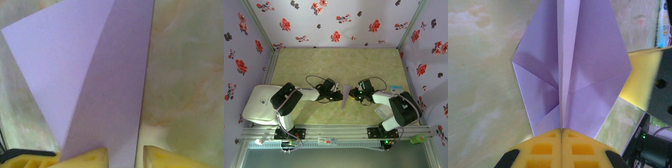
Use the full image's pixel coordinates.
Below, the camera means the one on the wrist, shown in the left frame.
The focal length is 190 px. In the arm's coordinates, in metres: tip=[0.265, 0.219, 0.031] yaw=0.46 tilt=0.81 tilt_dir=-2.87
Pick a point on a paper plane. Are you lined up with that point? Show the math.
Paper plane: at (110, 80)
Spot straight below the gripper: (149, 139)
Gap right in the picture ≈ -0.015 m
Gap up in the picture ≈ 0.033 m
Picture right, in the arm's axes = (cos(yaw), sin(yaw)) = (cos(0.46), sin(0.46)) = (0.896, 0.444)
Picture up, in the arm's axes = (-sin(yaw), cos(yaw)) = (-0.444, 0.896)
Move = gap right × picture right + gap up × picture up = -0.015 × (0.896, 0.444) + 0.033 × (-0.444, 0.896) = (-0.028, 0.023) m
New position = tip + move = (0.265, 0.219) + (-0.028, 0.023) = (0.237, 0.242) m
Length of the move = √((-0.028)² + 0.023²) = 0.036 m
Lined up (within 0.02 m)? 0.036 ≥ 0.02, so no
